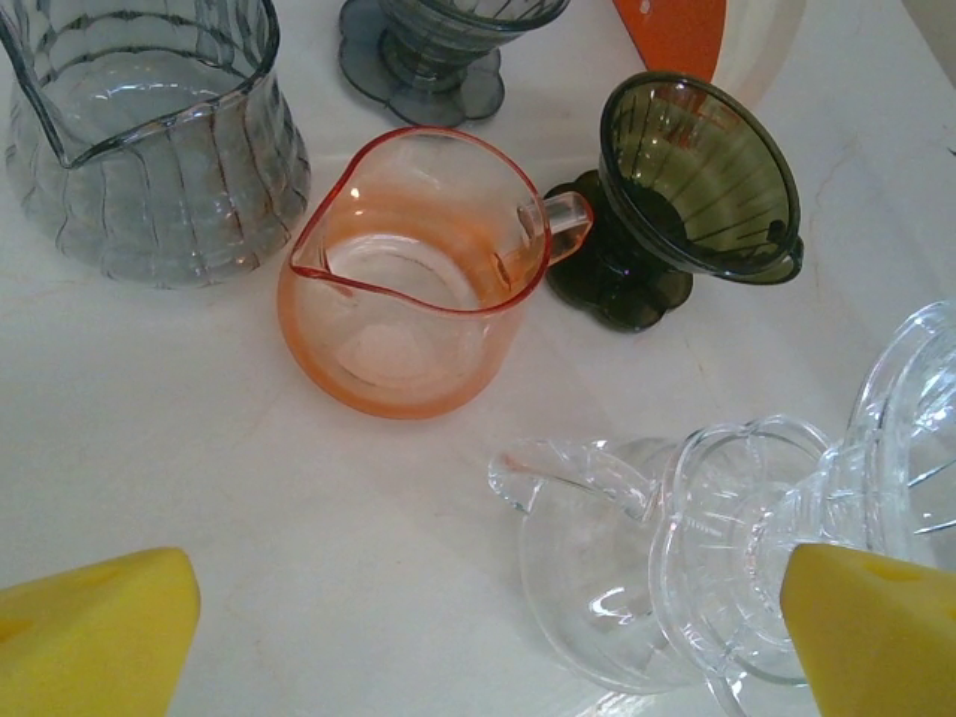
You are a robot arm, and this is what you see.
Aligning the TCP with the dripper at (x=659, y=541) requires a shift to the right.
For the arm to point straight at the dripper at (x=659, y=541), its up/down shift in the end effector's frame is 5 cm down.
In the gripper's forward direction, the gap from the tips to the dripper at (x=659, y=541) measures 7 cm.
